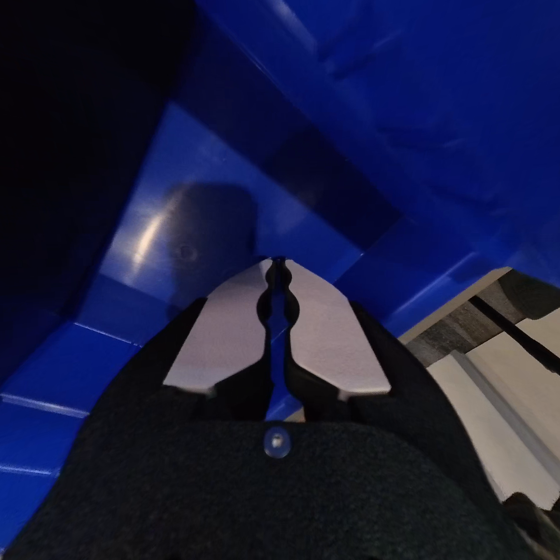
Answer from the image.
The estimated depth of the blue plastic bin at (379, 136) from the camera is 0.070m.
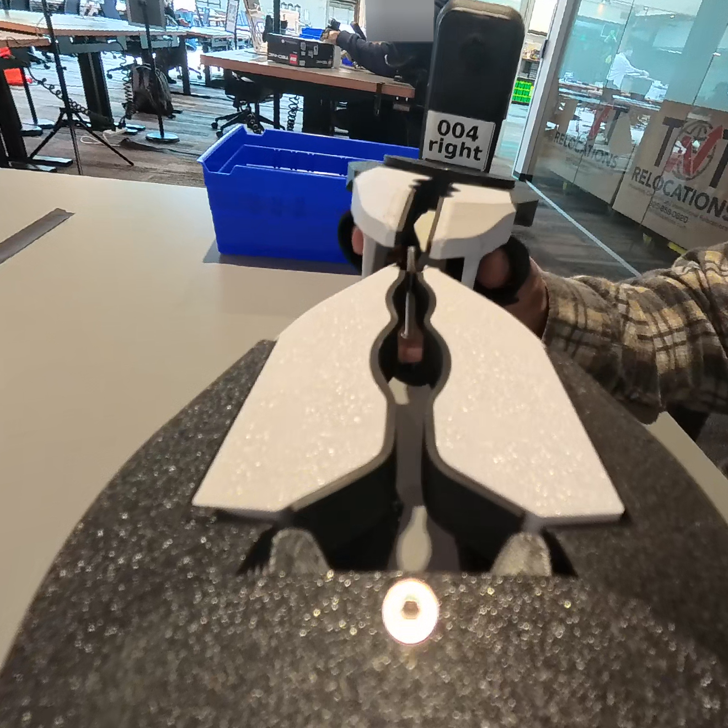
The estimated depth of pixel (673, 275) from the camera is 0.374m.
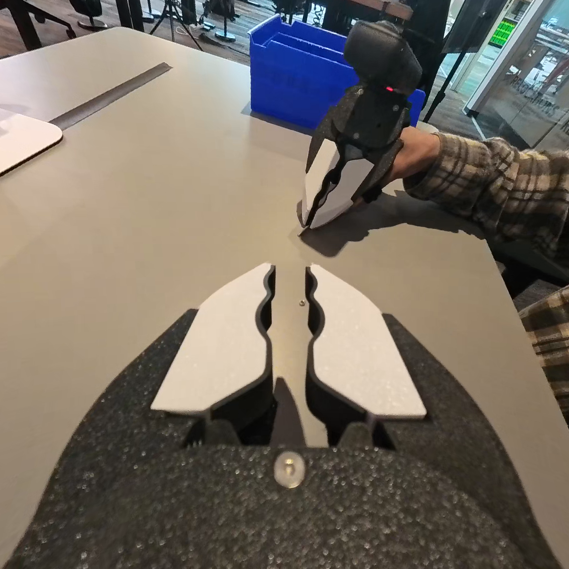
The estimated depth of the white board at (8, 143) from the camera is 0.298m.
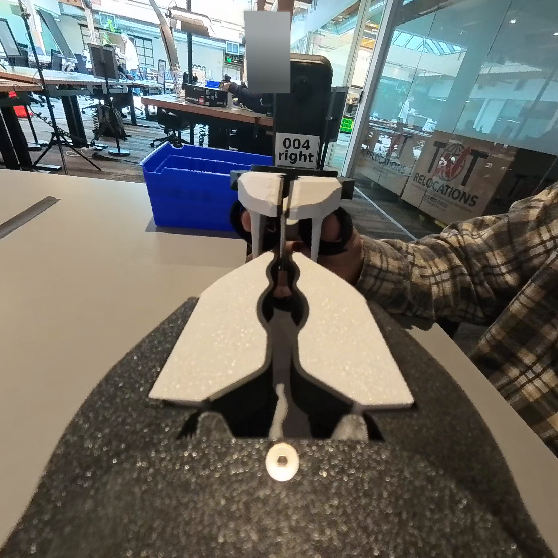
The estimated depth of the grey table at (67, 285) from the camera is 0.319m.
